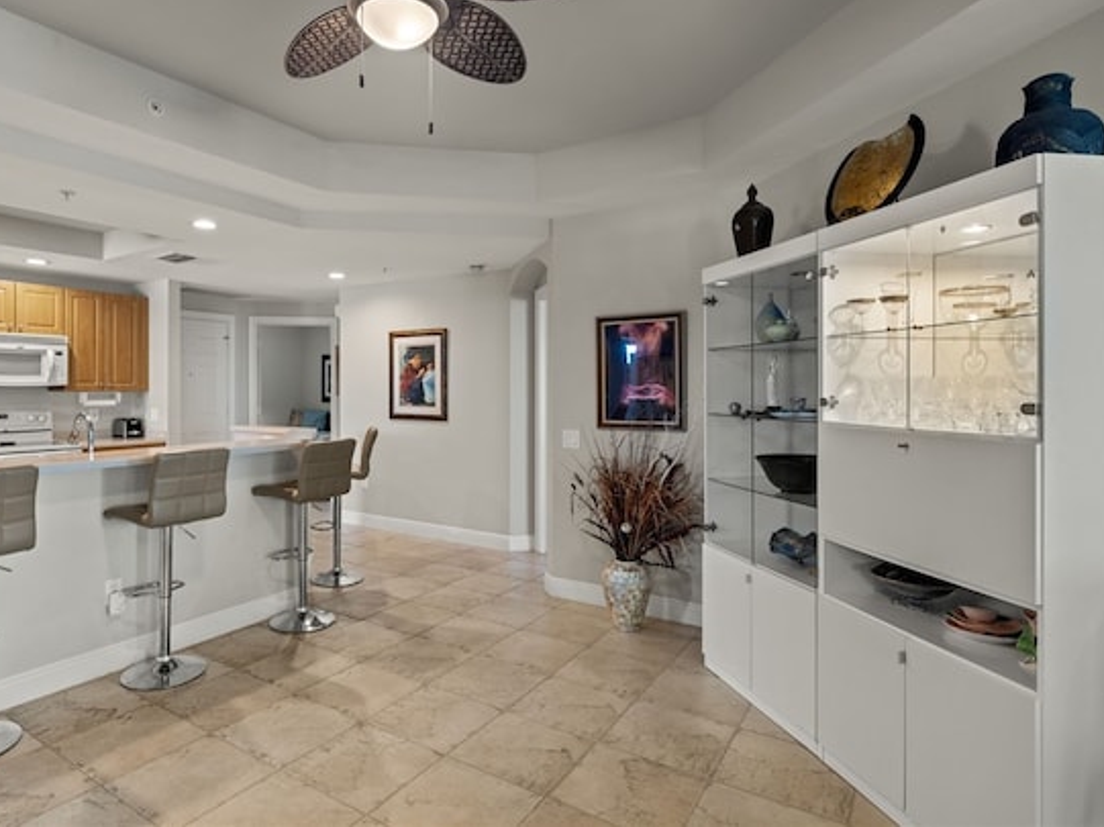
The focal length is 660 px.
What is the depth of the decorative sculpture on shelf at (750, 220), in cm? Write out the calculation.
Endpoints: (751, 183), (751, 253)
Physical span ≈ 34.2 cm
Apparent span = 253 - 183 = 70 px
Distance = focal length · physical span / apparent span = 660 · 34.2 / 70 = 322.5 cm
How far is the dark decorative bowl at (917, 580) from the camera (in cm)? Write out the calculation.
Endpoints: (870, 567), (950, 594)
Physical span ≈ 31.3 cm
Apparent span = √((950 - 870)² + (594 - 567)²) = 84 px
Distance = focal length · physical span / apparent span = 660 · 31.3 / 84 = 245.9 cm
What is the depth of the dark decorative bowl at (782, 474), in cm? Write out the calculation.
Endpoints: (756, 461), (816, 461)
Physical span ≈ 27.0 cm
Apparent span = 816 - 756 = 60 px
Distance = focal length · physical span / apparent span = 660 · 27.0 / 60 = 297.0 cm
